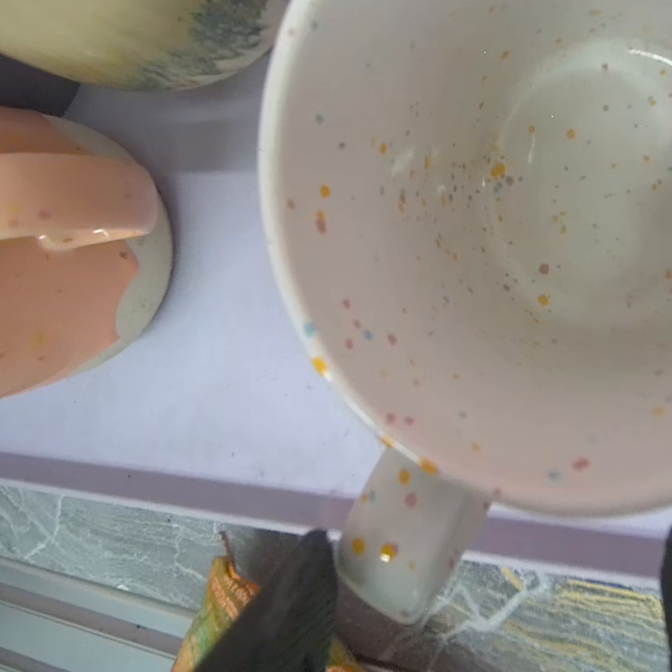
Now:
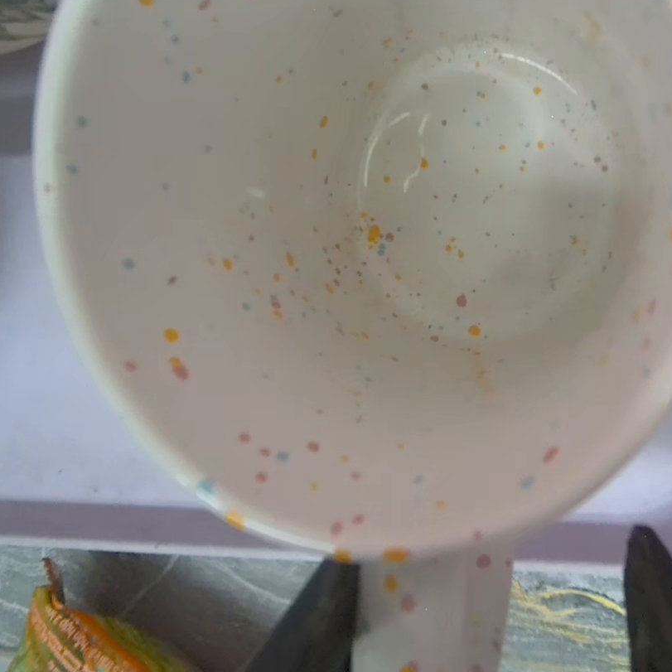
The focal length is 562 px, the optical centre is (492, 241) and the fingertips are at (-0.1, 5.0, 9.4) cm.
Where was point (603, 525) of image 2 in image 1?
out of view
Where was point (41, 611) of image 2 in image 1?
[219, 579]
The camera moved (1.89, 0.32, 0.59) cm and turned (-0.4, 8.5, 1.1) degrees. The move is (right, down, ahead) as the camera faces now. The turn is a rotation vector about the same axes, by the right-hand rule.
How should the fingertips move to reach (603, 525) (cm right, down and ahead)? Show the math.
In image 1: out of view, so can't triangulate
Depth ~ 15.9 cm
Right of the camera ~ 3.1 cm
Down from the camera ~ 7.6 cm
From the fingertips = (right, down, depth) - fingertips = (3.1, 7.6, 15.9) - (-0.1, 5.0, 9.4) = (3.2, 2.6, 6.5) cm
Is that point where the fingertips would close? no
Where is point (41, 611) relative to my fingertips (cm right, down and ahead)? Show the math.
In image 1: (219, 579)
Lens distortion: small
Corrected for the turn = (219, 579) rotated by (0.4, -8.5, -1.1) degrees = (116, 610)
Shift in x = 116 - 41 = 75 px
Pixels from centre = 116 - 492 = -376 px
Depth = (focal length * move right - pixels from centre * move ahead) / shift = (562 * 1.89 - (-376) * 0.59) / 75 = (1062.18 - (-221.84)) / 75 = 1284.02 / 75 = 17.1 cm
Right of the camera ~ -13.8 cm
Down from the camera ~ 10.6 cm
From the fingertips = (right, down, depth) - fingertips = (-13.8, 10.6, 17.1) - (-0.1, 5.0, 9.4) = (-13.7, 5.6, 7.7) cm
Is that point where the fingertips would close? no
